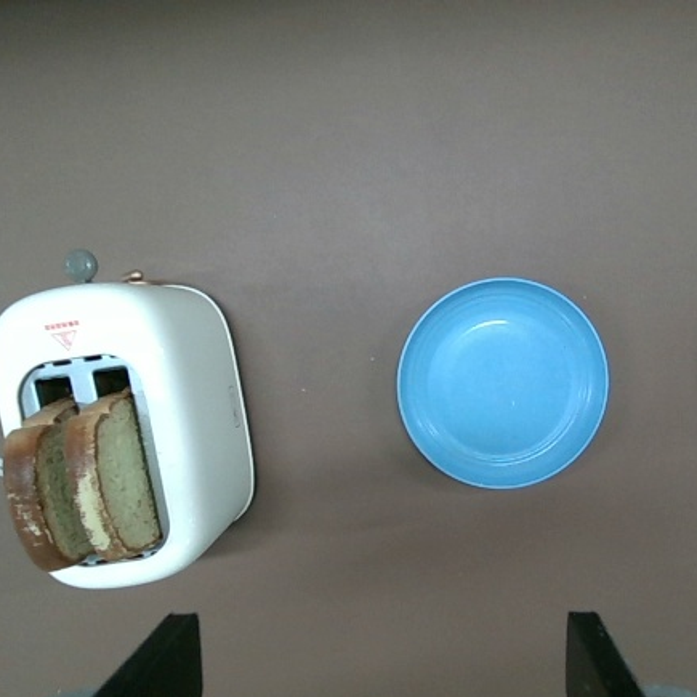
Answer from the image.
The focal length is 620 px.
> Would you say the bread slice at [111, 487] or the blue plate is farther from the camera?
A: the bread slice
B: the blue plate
B
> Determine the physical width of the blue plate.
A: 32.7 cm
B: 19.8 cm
B
